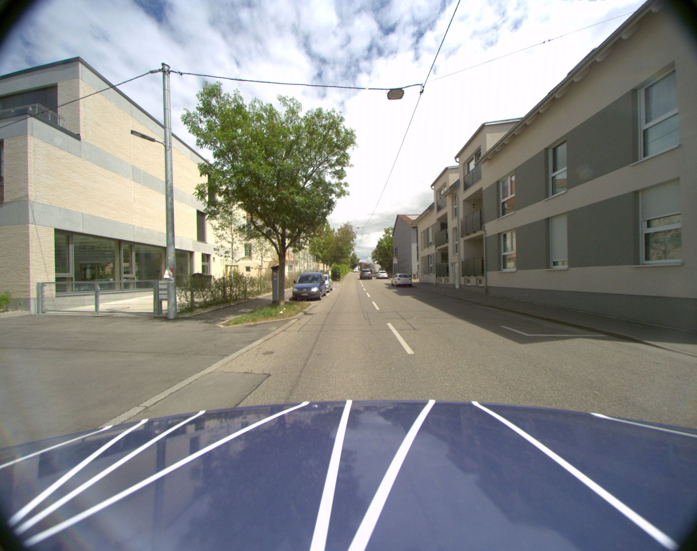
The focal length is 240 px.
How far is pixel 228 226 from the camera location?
1375cm

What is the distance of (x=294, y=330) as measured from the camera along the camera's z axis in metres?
7.60

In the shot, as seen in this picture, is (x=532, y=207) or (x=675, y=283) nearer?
(x=675, y=283)

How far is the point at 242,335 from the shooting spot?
6.81 metres

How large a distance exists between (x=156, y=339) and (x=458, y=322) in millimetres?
9045

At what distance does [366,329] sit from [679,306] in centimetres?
781

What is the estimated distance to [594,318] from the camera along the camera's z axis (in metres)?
8.04

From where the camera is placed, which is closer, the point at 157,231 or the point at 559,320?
the point at 559,320

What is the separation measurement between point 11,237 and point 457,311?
1850 centimetres

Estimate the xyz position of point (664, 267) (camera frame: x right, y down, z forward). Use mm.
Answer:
(8292, -296, 6442)

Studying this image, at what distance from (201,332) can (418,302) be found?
10724 millimetres

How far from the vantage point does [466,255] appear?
58.2ft

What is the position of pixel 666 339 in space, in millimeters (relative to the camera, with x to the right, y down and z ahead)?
(7574, 1454, 5851)

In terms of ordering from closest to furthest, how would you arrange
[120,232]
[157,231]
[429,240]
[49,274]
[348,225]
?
[49,274] → [120,232] → [157,231] → [429,240] → [348,225]

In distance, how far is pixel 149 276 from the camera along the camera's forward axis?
1994cm

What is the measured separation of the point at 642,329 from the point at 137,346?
13106 millimetres

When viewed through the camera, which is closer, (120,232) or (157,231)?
(120,232)

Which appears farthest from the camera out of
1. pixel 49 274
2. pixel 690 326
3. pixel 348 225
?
pixel 348 225

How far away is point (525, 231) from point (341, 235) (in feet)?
114

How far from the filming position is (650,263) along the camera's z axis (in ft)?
22.8

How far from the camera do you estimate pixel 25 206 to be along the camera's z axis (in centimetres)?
970

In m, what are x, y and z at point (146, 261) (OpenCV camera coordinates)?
(-16.54, -1.40, 19.92)

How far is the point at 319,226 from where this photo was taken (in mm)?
12001
